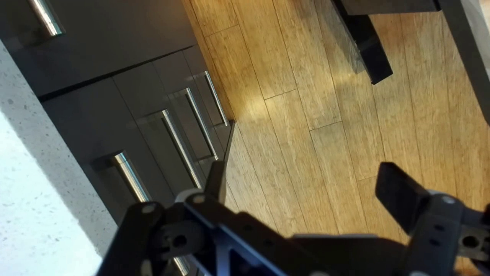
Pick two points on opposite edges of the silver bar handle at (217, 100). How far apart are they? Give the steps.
True span ≈ 17.2 cm
Edges: (205, 71), (227, 125)
Apparent span = √((227 − 205)² + (125 − 71)²) = 58 px
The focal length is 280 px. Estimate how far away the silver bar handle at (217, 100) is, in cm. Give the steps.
Depth = focal length × true span / apparent span = 280 × 17.2 / 58 = 83.0 cm
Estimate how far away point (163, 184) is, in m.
0.426
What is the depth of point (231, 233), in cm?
8.7
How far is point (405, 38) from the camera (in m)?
1.021
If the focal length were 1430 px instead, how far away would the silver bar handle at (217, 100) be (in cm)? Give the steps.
Depth = focal length × true span / apparent span = 1430 × 17.2 / 58 = 424.1 cm
